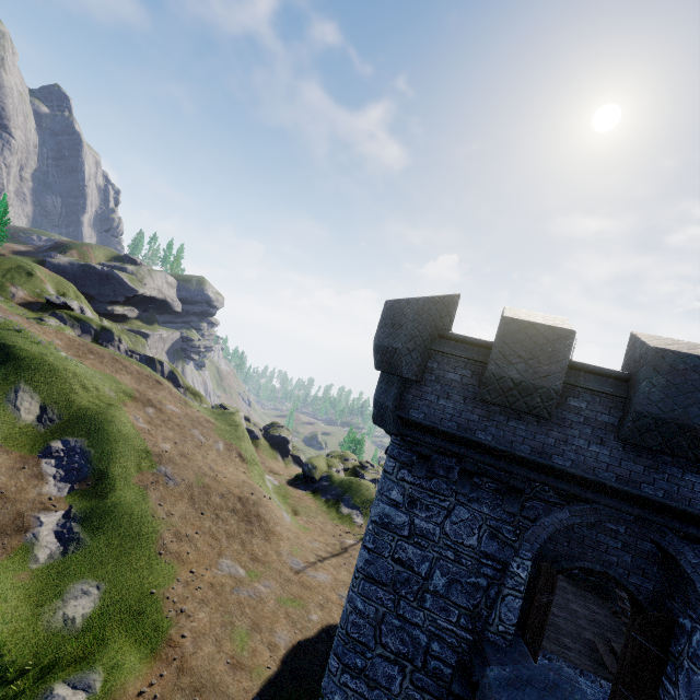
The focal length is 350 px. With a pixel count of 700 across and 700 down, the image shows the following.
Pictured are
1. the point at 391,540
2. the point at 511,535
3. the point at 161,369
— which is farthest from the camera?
the point at 161,369

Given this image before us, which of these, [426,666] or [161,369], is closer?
[426,666]

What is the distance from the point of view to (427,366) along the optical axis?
8.09m

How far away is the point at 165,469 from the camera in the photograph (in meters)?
29.1

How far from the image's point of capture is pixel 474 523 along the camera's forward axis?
778cm

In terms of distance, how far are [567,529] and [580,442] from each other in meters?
2.73

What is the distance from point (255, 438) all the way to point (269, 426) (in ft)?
19.3

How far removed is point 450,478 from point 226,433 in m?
35.8

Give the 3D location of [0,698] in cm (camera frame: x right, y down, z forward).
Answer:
(-1405, 1400, 1407)

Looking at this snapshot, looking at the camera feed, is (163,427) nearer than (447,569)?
No

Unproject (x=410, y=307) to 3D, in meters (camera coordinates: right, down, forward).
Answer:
(1.36, -0.94, 7.84)

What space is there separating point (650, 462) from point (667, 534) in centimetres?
145

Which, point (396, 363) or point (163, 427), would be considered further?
point (163, 427)

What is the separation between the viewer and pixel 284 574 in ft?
79.6

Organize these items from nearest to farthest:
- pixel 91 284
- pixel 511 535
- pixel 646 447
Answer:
pixel 646 447
pixel 511 535
pixel 91 284

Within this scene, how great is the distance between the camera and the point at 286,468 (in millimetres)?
62188

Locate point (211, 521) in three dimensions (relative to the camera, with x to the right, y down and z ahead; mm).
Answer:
(-10383, 12846, 26266)

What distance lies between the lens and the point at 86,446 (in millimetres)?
27875

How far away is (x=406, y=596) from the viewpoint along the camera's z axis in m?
8.05

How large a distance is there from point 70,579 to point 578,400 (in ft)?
84.9

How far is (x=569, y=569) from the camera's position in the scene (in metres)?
8.12

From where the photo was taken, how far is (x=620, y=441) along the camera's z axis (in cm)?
670

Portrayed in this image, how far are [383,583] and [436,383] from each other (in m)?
4.90
